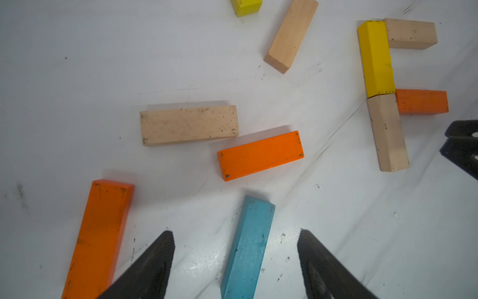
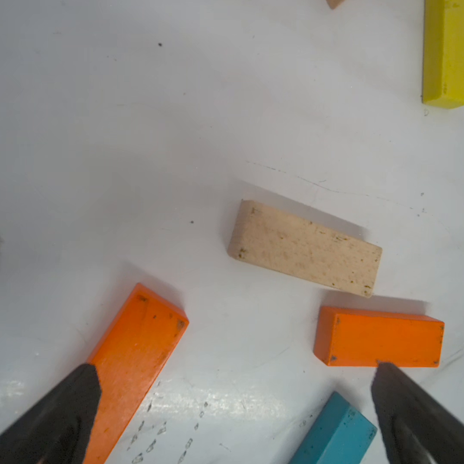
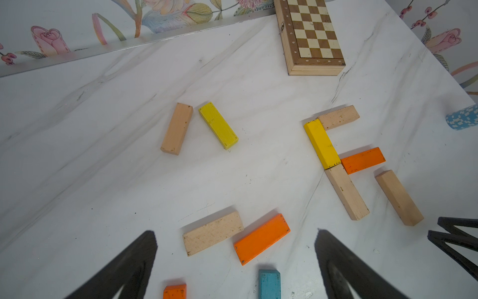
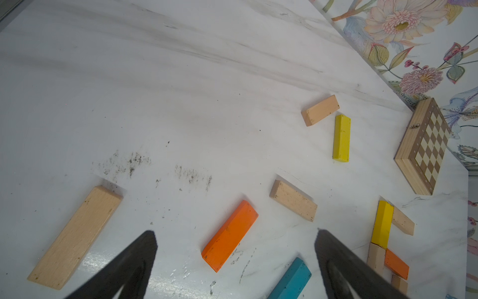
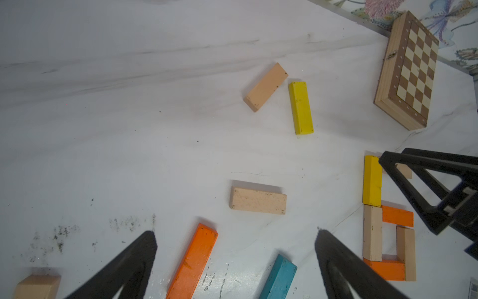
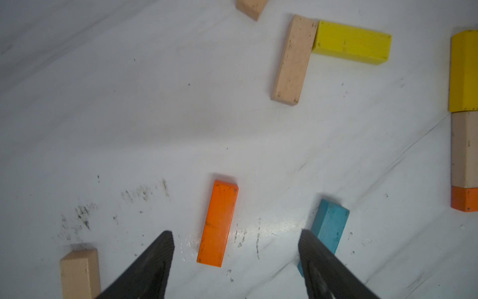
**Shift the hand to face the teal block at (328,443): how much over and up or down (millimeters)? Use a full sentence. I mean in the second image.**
Pointing the fingers straight at the teal block at (328,443) calls for a shift of 51 millimetres right and 91 millimetres down.

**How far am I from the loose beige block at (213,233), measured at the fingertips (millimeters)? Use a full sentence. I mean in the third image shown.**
The distance separating the loose beige block at (213,233) from the fingertips is 176 millimetres.

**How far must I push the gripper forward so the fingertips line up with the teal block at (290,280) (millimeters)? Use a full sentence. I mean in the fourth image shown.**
The approach depth from the fingertips to the teal block at (290,280) is about 79 millimetres.

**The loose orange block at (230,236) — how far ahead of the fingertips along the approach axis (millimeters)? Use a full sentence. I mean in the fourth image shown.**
Looking down the gripper's axis, the fingertips are behind the loose orange block at (230,236) by 91 millimetres.

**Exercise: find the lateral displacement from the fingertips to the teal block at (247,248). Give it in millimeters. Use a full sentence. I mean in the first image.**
To line the gripper up with the teal block at (247,248), it needs to move 10 millimetres right.

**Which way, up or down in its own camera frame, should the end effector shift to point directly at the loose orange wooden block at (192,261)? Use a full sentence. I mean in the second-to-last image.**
In the camera picture, the jaws need to travel toward the loose orange wooden block at (192,261) by going down.

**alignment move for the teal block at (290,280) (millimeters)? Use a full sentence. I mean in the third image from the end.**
For a straight-on approach to the teal block at (290,280), shift the end effector 82 millimetres right and 200 millimetres down.

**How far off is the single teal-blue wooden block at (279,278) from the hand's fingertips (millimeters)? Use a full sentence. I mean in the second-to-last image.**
From the end effector fingertips to the single teal-blue wooden block at (279,278) it is 209 millimetres.

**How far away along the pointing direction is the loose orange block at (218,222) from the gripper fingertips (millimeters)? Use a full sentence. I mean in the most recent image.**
Only counting the approach direction, the loose orange block at (218,222) is forward of the fingertip plane by 70 millimetres.

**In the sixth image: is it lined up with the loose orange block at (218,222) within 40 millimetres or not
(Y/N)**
N

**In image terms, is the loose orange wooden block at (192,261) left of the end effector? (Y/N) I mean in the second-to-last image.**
Y

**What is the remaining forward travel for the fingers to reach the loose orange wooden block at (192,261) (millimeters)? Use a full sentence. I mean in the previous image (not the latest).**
Counting only the direction the gripper points, the loose orange wooden block at (192,261) is ahead of the jaw tips by 68 millimetres.

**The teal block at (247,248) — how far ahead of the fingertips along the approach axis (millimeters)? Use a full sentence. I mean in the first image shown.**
Depth-wise, along the approach, the teal block at (247,248) lies in front of the fingers by 38 millimetres.

